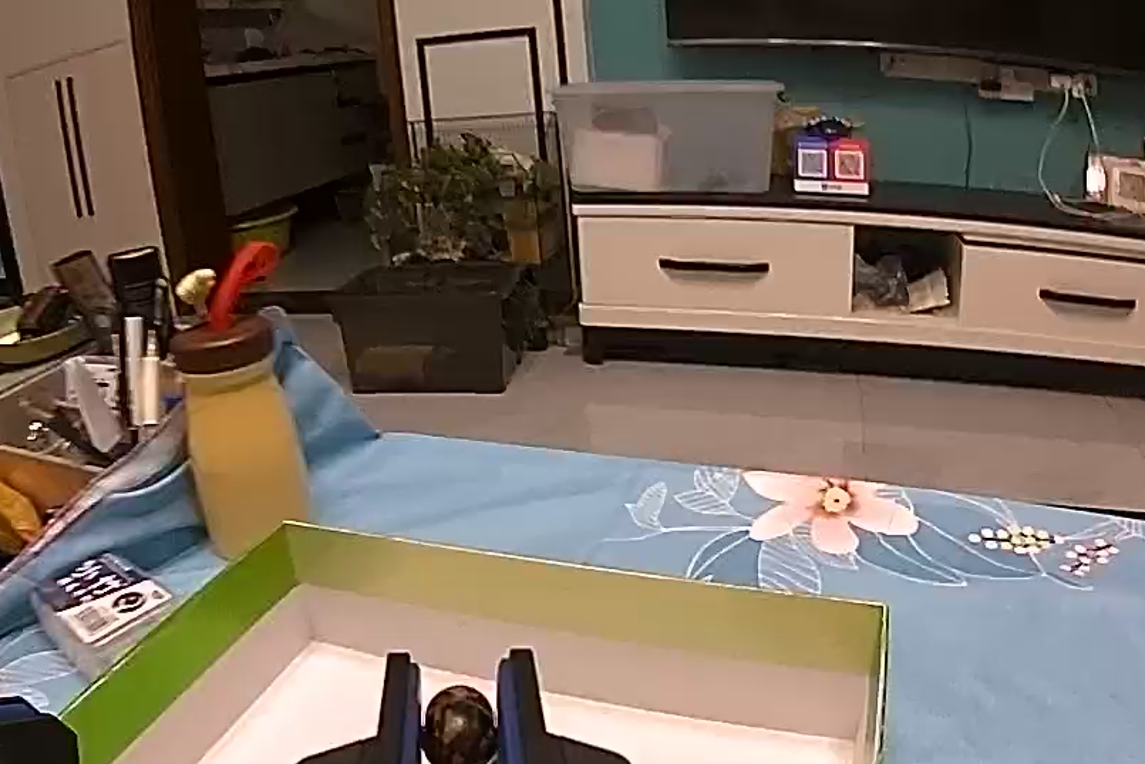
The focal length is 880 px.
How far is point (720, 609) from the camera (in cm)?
33.2
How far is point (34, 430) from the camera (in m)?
0.553
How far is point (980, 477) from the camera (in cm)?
138.7
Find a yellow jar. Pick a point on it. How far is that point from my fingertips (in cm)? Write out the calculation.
Where the fingertips would meet: at (472, 697), depth ≈ 12.9 cm
Yellow jar: at (252, 484), depth ≈ 51.1 cm
Forward = object depth - fingertip depth = 51.1 - 12.9 = 38.2 cm
Right of the fingertips ≈ -12.8 cm
Down from the fingertips ≈ -1.9 cm
Total distance = sqrt(forward^2 + right^2 + down^2) = sqrt(38.2^2 + (-12.8)^2 + (-1.9)^2) = 40.3 cm
